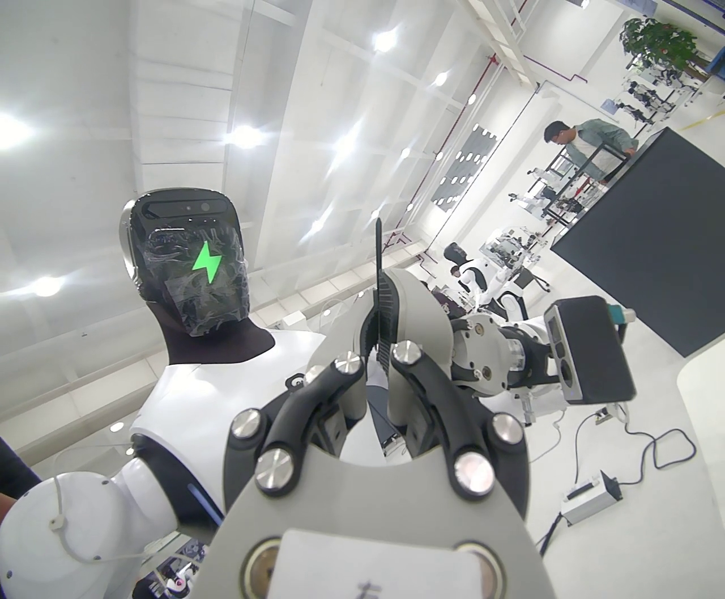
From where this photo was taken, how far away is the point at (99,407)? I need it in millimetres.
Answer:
About 2973 mm from the camera.
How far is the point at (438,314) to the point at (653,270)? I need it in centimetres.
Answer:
Best guess: 171.1 cm.
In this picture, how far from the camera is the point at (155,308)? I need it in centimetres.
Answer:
It's roughly 38.5 cm from the lens.
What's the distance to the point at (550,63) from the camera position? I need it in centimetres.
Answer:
512.7 cm, roughly.
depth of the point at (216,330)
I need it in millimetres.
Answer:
The depth is 408 mm.
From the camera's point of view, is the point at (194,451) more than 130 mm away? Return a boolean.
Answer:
True
